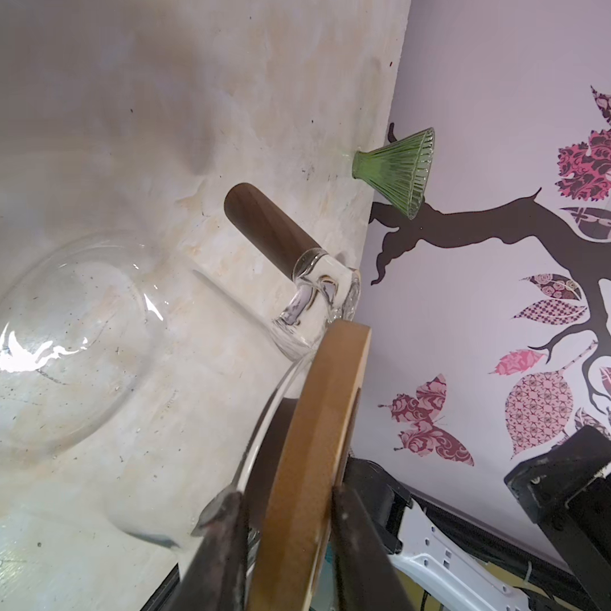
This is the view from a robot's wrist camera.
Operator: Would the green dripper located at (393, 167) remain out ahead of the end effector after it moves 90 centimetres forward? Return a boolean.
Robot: False
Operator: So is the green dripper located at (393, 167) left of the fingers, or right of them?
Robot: Right
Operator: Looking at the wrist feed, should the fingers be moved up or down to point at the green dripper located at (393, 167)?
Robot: Up
